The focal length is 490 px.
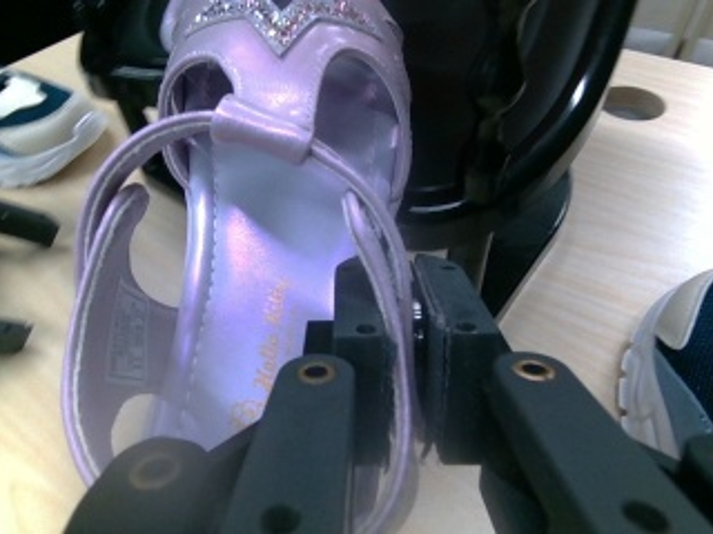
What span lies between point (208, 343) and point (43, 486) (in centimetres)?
15.3

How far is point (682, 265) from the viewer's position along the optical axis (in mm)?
271

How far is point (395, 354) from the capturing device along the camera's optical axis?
8.7 cm

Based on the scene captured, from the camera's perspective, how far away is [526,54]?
0.605ft

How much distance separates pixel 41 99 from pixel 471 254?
33.8cm

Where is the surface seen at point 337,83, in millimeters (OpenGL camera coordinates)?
(-5, 47, -124)

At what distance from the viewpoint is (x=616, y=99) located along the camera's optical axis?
0.372 meters

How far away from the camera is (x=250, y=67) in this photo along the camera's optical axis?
0.102 metres

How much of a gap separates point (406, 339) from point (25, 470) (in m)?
0.226

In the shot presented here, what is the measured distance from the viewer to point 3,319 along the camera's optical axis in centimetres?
26.0

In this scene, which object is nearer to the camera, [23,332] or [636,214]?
[23,332]

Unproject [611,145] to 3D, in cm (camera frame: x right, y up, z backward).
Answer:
(17.8, 8.5, -33.9)

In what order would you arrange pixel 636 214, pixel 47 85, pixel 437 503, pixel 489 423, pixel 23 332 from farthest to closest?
1. pixel 47 85
2. pixel 636 214
3. pixel 23 332
4. pixel 437 503
5. pixel 489 423

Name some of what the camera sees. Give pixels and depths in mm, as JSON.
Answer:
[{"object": "lilac sandal", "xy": [248, 268], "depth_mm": 133}]

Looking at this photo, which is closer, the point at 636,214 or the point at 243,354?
the point at 243,354

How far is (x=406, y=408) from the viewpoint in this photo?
8.6cm

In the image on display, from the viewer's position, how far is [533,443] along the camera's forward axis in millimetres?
59
